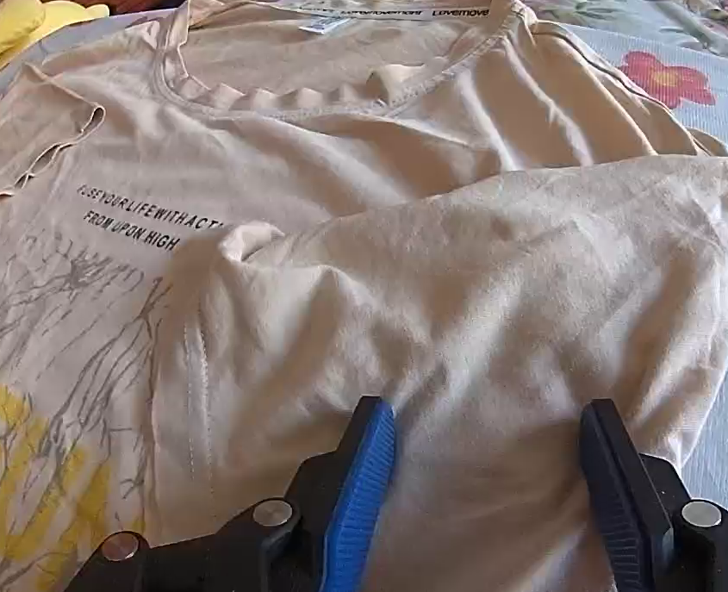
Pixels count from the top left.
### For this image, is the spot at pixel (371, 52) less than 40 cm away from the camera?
yep

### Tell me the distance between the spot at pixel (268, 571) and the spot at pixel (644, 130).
roughly 190 mm

